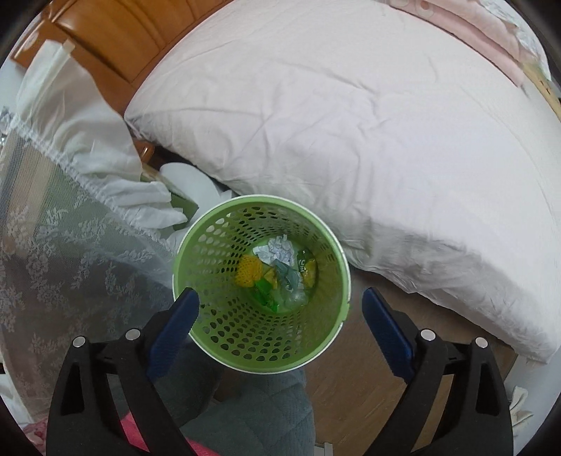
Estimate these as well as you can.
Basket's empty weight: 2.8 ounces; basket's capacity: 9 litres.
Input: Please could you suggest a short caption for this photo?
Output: Gripper above a green basket
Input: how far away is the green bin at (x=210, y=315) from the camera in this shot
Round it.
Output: 0.34 metres
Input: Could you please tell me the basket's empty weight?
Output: The basket's empty weight is 2.8 ounces.
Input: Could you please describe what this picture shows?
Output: A gripper's two dark jaws are in front of a round green basket holding a few small items, which sits on the floor beside a large white-covered surface.
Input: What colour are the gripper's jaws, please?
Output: The gripper's jaws are black.
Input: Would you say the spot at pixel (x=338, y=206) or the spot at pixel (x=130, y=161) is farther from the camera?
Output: The spot at pixel (x=338, y=206)
